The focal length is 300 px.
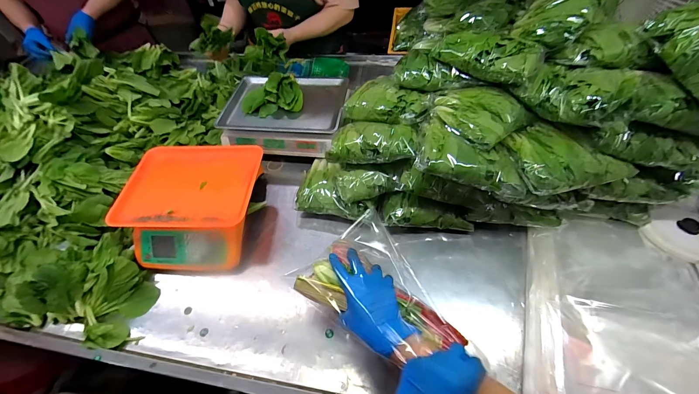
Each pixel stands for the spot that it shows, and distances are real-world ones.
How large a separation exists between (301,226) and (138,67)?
1102 mm

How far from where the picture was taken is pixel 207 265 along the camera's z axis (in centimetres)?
65.3

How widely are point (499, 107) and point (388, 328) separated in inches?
18.26

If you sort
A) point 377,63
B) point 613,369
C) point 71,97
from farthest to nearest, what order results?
point 377,63
point 71,97
point 613,369

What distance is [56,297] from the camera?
57.7cm

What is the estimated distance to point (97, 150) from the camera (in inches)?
31.72

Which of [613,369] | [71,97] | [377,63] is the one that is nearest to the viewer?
[613,369]

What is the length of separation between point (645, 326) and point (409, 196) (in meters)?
0.47

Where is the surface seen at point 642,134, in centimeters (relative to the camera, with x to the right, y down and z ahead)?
(53.9, -11.5, 54.5)

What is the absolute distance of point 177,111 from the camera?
3.023 feet

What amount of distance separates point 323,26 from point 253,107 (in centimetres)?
43.9

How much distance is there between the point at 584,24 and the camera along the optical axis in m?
0.57

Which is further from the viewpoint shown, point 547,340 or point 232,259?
point 232,259

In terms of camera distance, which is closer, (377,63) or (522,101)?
(522,101)

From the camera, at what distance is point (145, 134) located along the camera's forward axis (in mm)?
878

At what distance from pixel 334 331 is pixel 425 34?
43.45 inches

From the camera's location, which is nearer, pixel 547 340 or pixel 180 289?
pixel 547 340

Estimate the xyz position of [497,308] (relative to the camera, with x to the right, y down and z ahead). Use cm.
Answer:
(29.2, 22.0, 58.7)

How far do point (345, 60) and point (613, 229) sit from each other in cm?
100.6

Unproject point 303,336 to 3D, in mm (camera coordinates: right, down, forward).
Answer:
(-89, 271, 580)

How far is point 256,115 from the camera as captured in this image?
854 millimetres

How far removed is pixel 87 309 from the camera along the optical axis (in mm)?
622

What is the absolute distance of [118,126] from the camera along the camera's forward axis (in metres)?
0.86
